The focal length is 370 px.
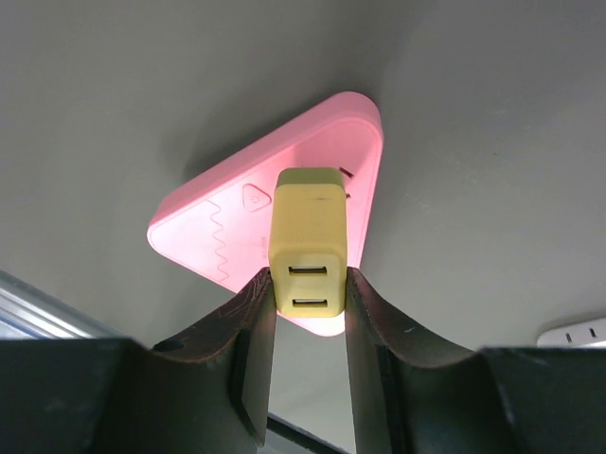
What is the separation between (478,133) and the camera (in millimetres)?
170

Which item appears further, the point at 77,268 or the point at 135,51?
the point at 77,268

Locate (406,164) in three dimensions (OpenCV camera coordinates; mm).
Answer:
(50, -32, 188)

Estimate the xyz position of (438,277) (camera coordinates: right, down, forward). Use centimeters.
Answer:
(8.2, 3.1, 23.0)

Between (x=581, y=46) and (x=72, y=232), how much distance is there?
1.122ft

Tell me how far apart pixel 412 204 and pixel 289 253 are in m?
0.10

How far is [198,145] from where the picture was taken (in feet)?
0.70

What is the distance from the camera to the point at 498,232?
20.0 cm

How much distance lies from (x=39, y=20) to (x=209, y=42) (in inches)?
3.77

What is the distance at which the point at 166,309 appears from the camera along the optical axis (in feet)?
1.09

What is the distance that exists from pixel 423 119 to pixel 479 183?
0.04m

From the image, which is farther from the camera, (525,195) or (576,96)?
(525,195)

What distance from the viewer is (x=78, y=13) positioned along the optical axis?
0.18m

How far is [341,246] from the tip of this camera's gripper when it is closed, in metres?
0.03

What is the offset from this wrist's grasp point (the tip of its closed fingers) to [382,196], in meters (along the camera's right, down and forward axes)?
(0.040, -0.036, 0.055)

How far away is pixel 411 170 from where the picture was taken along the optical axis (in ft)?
0.62

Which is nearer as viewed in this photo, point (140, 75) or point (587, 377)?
point (587, 377)

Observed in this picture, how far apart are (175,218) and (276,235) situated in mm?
78

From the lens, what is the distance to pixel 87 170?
0.817ft

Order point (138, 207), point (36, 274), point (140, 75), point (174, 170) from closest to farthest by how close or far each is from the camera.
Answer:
1. point (140, 75)
2. point (174, 170)
3. point (138, 207)
4. point (36, 274)

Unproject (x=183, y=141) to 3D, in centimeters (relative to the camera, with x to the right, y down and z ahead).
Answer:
(-7.2, -5.0, 21.4)

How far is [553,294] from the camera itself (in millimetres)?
216

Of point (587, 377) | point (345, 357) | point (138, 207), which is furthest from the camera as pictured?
point (345, 357)

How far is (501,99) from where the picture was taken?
15.9cm

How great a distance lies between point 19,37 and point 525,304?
1.078ft

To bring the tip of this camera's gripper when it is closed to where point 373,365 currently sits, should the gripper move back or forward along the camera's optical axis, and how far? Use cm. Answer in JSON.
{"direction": "back", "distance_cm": 9.3}

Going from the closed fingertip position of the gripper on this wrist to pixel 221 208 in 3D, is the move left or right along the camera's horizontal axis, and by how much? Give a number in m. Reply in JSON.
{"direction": "left", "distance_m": 0.043}
